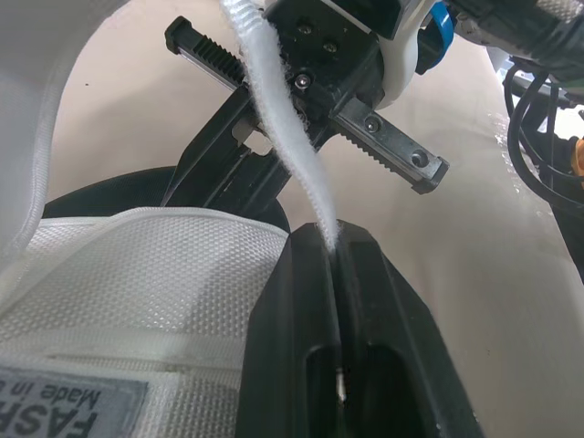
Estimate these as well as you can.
Of the two, point x=213, y=138 and point x=529, y=224, which one is farther back? Use a full sentence. Answer: When point x=213, y=138 and point x=529, y=224 are compared by camera distance, the farther is point x=529, y=224.
At what distance from the camera does point x=381, y=278 appear? No need to be exact. Use a full sentence. Answer: Seen from the camera, point x=381, y=278 lies at a depth of 7 cm.
Give the depth of point x=383, y=121 relative to the camera. No need to be exact. Use a full sentence. Answer: Point x=383, y=121 lies at roughly 13 cm from the camera.
Measure point x=213, y=138 to point x=104, y=352, straight line. No need to be exact. Use a full sentence. Answer: The straight-line distance between point x=213, y=138 and point x=104, y=352 is 7 cm.
